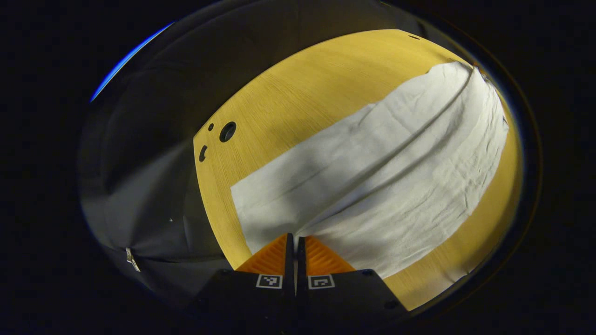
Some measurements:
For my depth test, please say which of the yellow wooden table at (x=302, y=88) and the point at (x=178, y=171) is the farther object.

point at (x=178, y=171)

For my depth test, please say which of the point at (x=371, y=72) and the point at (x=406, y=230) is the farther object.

point at (x=371, y=72)

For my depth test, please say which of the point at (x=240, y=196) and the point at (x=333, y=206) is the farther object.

point at (x=240, y=196)

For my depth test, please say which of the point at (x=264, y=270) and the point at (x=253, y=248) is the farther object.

point at (x=253, y=248)

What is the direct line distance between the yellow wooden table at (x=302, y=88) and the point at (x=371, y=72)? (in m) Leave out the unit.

0.139

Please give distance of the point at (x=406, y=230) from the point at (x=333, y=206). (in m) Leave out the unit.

0.085

